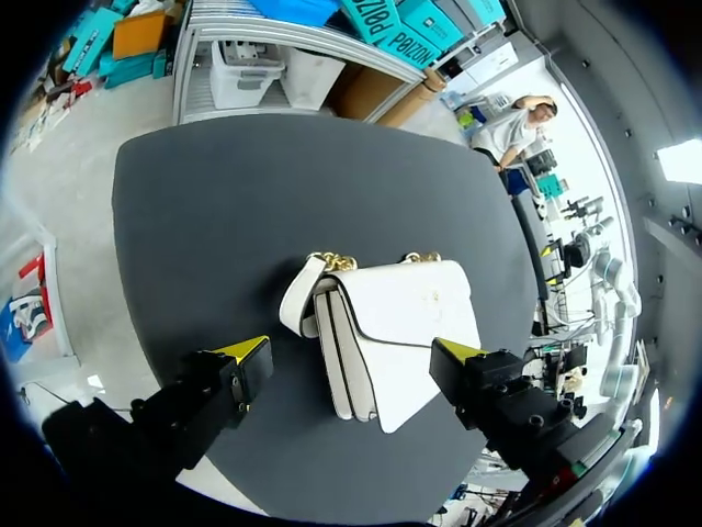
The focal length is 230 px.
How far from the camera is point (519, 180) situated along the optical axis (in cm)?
348.9

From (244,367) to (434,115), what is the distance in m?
3.916

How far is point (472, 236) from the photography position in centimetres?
44.9

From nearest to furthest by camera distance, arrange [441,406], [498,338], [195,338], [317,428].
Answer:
[195,338], [317,428], [441,406], [498,338]

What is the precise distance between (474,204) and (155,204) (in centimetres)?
61.3

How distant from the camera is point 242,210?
0.194 meters

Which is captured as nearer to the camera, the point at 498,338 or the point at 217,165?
the point at 217,165

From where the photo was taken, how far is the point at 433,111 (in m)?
2.982

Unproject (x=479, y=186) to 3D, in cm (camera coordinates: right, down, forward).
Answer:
(38.8, -22.6, 59.5)

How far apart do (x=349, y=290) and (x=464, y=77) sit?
189.15 inches

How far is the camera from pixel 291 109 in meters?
1.088

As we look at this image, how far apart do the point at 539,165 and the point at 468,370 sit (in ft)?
17.507

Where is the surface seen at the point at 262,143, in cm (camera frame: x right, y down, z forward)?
(-9.8, -13.2, 22.3)

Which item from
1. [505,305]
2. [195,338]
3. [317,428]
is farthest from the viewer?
[505,305]

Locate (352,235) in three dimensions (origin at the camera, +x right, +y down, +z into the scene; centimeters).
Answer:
(0.2, -2.9, 26.0)

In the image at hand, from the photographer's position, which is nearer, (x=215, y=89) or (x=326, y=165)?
(x=326, y=165)

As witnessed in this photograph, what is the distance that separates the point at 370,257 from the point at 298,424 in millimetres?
192

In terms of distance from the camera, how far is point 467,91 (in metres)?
3.317

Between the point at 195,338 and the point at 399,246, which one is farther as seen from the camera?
the point at 399,246

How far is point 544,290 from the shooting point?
1.084 m

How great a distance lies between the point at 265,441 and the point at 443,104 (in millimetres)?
5030

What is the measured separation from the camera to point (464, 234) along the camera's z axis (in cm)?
42.8

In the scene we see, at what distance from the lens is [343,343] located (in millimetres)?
168
